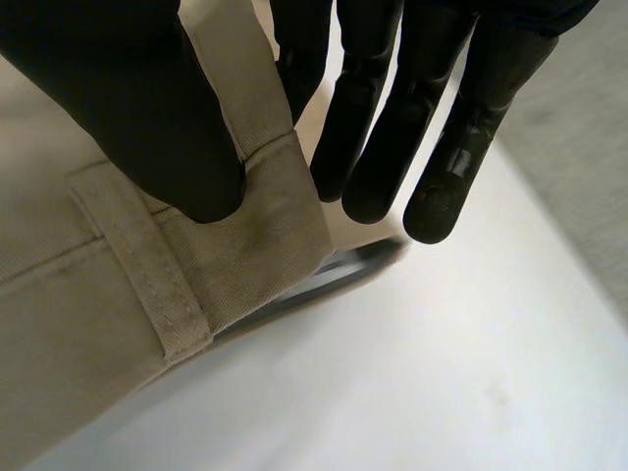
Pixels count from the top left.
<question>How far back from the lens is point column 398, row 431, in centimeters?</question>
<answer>approximately 22.1 centimeters</answer>
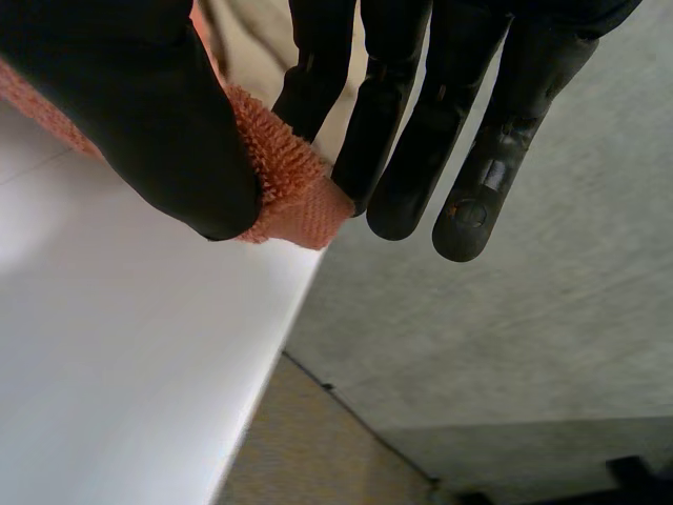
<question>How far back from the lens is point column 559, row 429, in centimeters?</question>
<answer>approximately 103.4 centimeters</answer>
